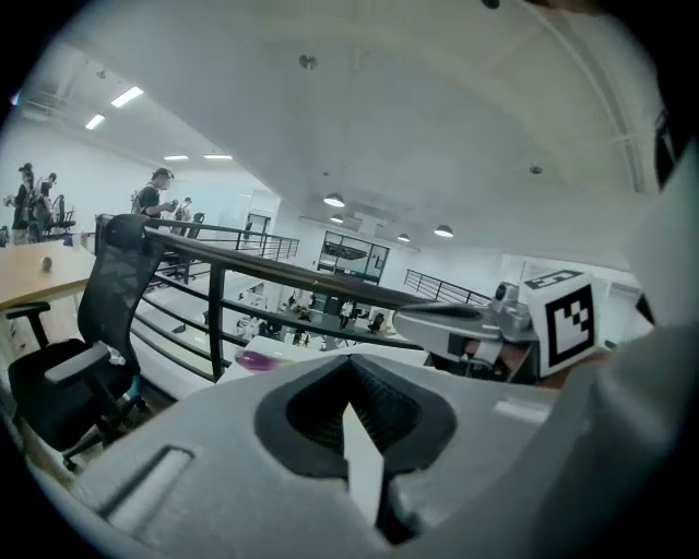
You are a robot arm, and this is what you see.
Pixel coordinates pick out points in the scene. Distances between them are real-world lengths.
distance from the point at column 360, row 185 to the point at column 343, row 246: 13 ft
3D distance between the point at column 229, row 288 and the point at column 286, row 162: 10 ft
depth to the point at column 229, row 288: 9 ft
